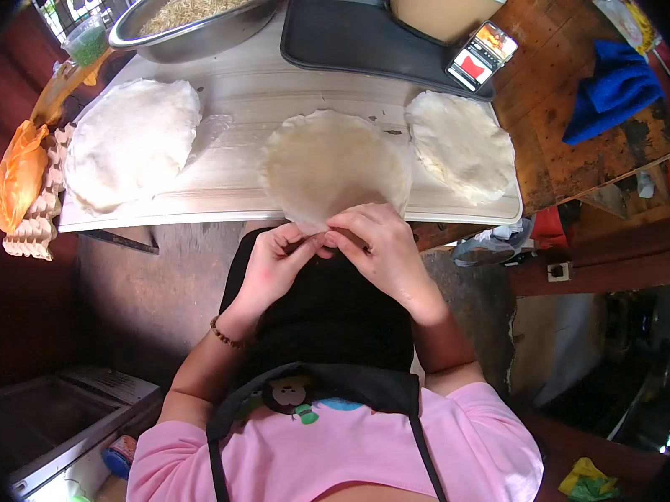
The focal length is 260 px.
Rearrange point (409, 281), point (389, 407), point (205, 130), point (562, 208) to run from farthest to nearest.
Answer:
point (562, 208), point (205, 130), point (409, 281), point (389, 407)

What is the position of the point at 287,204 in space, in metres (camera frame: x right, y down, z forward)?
(-0.055, -0.054, 0.294)

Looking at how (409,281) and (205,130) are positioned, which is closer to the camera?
(409,281)

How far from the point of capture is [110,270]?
0.905 m

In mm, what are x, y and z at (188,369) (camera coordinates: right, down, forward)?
(-200, 162, 282)

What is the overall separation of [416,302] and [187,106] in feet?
1.264

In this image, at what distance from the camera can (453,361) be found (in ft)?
1.054

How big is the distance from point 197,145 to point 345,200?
23.2cm

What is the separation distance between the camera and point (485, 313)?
1.145m

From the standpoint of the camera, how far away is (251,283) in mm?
272

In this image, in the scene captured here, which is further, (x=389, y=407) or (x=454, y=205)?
(x=454, y=205)

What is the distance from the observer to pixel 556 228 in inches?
24.16

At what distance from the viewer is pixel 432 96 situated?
35.8 cm

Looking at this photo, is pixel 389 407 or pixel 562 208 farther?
pixel 562 208

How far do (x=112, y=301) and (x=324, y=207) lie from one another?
122.3cm

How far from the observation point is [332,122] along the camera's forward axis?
1.155ft

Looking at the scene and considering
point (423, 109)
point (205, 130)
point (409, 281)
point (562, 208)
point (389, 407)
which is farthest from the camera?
point (562, 208)

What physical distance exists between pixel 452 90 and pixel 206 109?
45.7 centimetres

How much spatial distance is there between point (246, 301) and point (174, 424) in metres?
0.172

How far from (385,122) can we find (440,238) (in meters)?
0.448

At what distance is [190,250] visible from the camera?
0.995 meters

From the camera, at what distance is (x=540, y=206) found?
0.339m

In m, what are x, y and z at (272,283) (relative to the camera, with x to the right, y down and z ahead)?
(-0.068, 0.036, 0.273)
